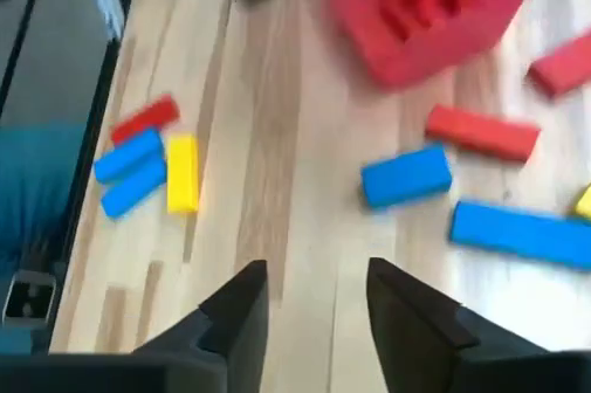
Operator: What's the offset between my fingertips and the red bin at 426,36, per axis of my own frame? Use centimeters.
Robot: 9.3 cm to the right, 7.9 cm up and 19.5 cm forward
